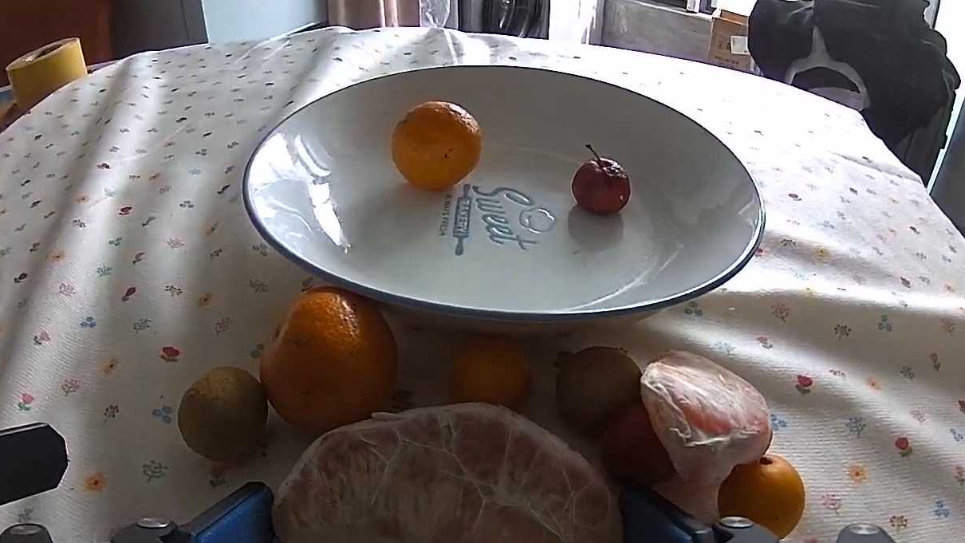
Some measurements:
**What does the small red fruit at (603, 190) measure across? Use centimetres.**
2.5

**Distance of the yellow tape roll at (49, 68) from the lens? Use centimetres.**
40.6

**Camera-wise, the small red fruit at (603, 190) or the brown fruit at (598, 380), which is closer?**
brown fruit

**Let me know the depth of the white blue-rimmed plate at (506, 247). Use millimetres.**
230

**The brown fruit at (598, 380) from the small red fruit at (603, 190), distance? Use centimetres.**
10.9

